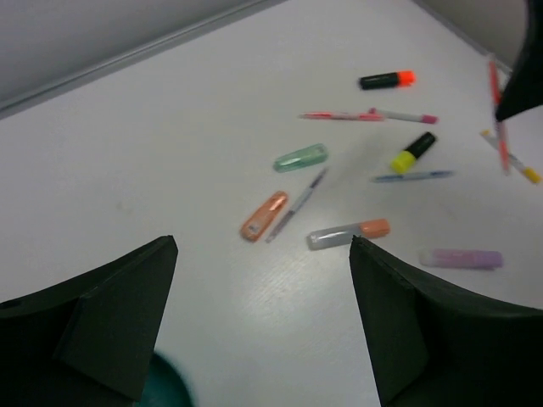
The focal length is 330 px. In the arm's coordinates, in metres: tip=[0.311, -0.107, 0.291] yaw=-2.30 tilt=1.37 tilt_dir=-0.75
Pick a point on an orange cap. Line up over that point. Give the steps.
Orange cap: at (377, 228)
Spot straight below the gripper: (244, 332)
Offset right in the image ≈ 0.181 m
Offset up in the image ≈ 0.136 m
Image right, in the arm's axes = (cos(yaw), sin(yaw)) = (cos(-2.30), sin(-2.30)) = (-0.666, -0.746)
Image up, in the arm's axes = (-sin(yaw), cos(yaw)) = (0.746, -0.666)
Move = offset right * image right + offset up * image up = 0.181 * (-0.666, -0.746) + 0.136 * (0.746, -0.666) = (-0.019, -0.226) m
Target = tip + move = (0.311, -0.107) + (-0.019, -0.226) = (0.292, -0.333) m
Length of the move = sqrt((-0.019)^2 + (-0.226)^2) = 0.227 m
Lined up before moving (within 0.02 m)? 0.227 >= 0.02, so no
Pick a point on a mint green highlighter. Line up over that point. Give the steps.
Mint green highlighter: at (314, 154)
Spot straight below the gripper: (244, 332)
Offset right in the image ≈ 0.097 m
Offset up in the image ≈ 0.253 m
Image right, in the arm's axes = (cos(yaw), sin(yaw)) = (cos(-2.30), sin(-2.30)) = (-0.666, -0.746)
Image up, in the arm's axes = (-sin(yaw), cos(yaw)) = (0.746, -0.666)
Move = offset right * image right + offset up * image up = 0.097 * (-0.666, -0.746) + 0.253 * (0.746, -0.666) = (0.124, -0.241) m
Target = tip + move = (0.311, -0.107) + (0.124, -0.241) = (0.435, -0.348) m
Length of the move = sqrt(0.124^2 + (-0.241)^2) = 0.271 m
Lined up before moving (within 0.02 m)? 0.271 >= 0.02, so no
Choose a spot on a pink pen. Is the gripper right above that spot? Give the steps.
Pink pen: at (314, 114)
Spot straight below the gripper: (244, 332)
Offset right in the image ≈ 0.104 m
Offset up in the image ≈ 0.341 m
Image right, in the arm's axes = (cos(yaw), sin(yaw)) = (cos(-2.30), sin(-2.30)) = (-0.666, -0.746)
Image up, in the arm's axes = (-sin(yaw), cos(yaw)) = (0.746, -0.666)
Move = offset right * image right + offset up * image up = 0.104 * (-0.666, -0.746) + 0.341 * (0.746, -0.666) = (0.185, -0.305) m
Target = tip + move = (0.311, -0.107) + (0.185, -0.305) = (0.496, -0.412) m
Length of the move = sqrt(0.185^2 + (-0.305)^2) = 0.357 m
Lined up (within 0.02 m)? 0.357 >= 0.02, so no
